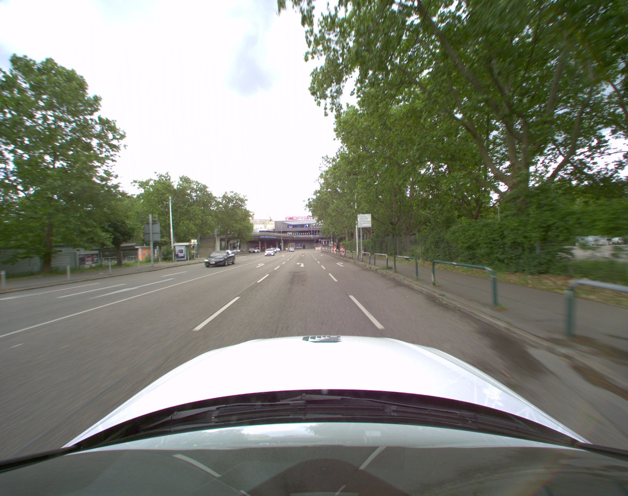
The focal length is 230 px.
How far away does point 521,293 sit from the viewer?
614cm

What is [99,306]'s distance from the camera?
639 centimetres

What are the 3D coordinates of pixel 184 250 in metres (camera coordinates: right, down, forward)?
(-19.28, 0.58, 33.88)

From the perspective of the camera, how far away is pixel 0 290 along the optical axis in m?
10.7

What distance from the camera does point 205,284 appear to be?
390 inches

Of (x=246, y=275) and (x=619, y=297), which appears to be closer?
(x=619, y=297)

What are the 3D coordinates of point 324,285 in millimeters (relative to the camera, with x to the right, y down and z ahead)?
(253, 1503, 9254)

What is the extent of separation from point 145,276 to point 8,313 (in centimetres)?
935

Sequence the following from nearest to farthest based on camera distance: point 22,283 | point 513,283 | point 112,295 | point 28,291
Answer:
1. point 513,283
2. point 112,295
3. point 28,291
4. point 22,283

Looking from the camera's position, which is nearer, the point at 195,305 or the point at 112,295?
the point at 195,305

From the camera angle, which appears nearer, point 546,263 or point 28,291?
point 546,263

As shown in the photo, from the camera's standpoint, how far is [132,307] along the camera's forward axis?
621 centimetres

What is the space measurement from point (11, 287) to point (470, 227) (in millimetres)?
22440

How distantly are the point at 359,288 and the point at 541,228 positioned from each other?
6290mm

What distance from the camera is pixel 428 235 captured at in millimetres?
16948

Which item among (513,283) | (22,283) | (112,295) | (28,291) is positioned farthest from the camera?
(22,283)

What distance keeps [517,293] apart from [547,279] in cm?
226

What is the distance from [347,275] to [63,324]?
10.1 metres

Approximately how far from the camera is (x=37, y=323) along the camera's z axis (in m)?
5.05

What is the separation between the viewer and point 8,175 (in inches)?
637

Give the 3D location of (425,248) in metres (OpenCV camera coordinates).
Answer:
(7.74, 0.10, 16.98)

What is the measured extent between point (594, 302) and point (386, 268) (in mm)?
9197

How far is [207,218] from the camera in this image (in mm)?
47578
